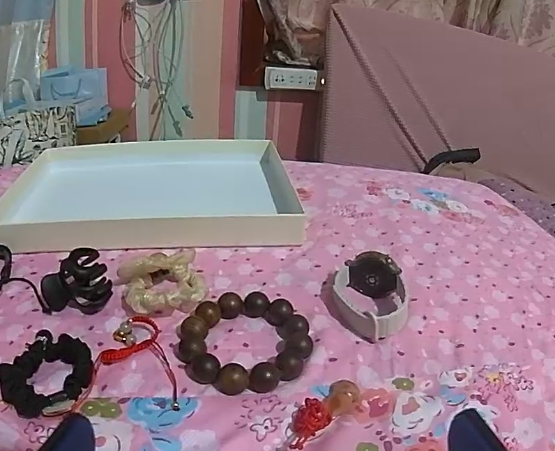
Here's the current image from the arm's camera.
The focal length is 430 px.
A straight line from the cream scrunchie located at 164,283 to pixel 445,136 would be 103.9 centimeters long.
From the look of it, the black scrunchie located at 49,377 is 23.9 centimeters from the camera.
When the cream scrunchie located at 164,283 and the pink headboard located at 477,109 are compared by camera distance, the farther is the pink headboard.
From the look of it, the red knot charm located at 324,412 is 23.3 centimeters from the camera.
The camera depth at the watch located at 369,290 is 34.9 centimeters.
Checking pixel 17,327 against the empty white tray located at 143,231, the farther from the camera turns out to be the empty white tray located at 143,231.
The camera depth at pixel 141,235 is 38.3 centimeters.
Of pixel 191,282 and pixel 445,136, the more remote from the camera is pixel 445,136.
